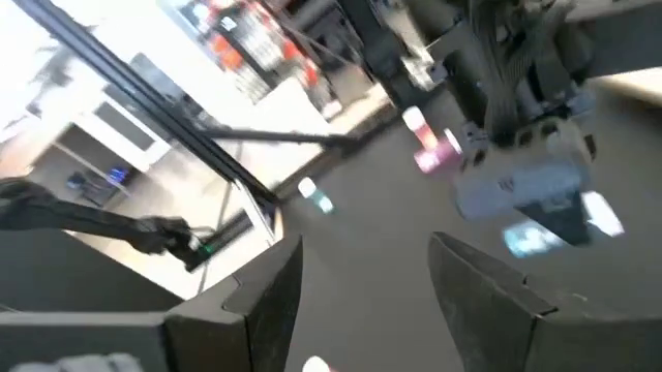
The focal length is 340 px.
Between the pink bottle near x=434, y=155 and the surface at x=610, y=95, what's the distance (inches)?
8 in.
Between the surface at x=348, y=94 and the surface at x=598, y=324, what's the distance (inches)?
124 in.
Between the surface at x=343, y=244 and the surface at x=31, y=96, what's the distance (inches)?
228 in.
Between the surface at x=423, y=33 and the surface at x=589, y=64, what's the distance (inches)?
3 in.
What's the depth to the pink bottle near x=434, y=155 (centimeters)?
49 cm.
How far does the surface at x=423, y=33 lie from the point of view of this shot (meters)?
0.20 m.
